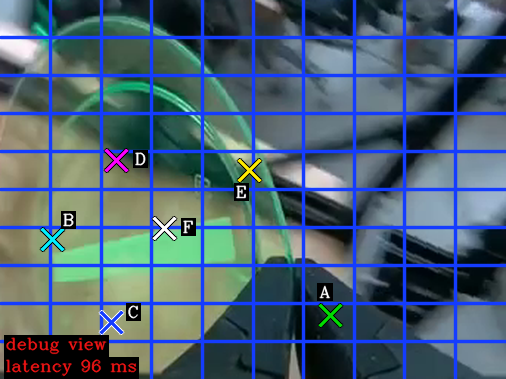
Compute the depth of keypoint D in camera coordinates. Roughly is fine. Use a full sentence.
Relative to the camera, keypoint D sits at a depth of 18 centimeters.
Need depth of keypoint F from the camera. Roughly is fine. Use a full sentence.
The camera is separated from keypoint F by 17 centimeters.
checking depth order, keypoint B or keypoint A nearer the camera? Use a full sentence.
The nearer to the camera, of keypoint B and keypoint A, is keypoint A.
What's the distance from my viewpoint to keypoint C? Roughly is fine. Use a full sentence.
In this image, the depth of keypoint C is roughly 17 centimeters.
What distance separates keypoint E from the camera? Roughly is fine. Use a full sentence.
The depth of keypoint E is 15 centimeters.
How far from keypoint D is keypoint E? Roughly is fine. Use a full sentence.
Keypoint D lies at a distance from keypoint E of about 6 centimeters.
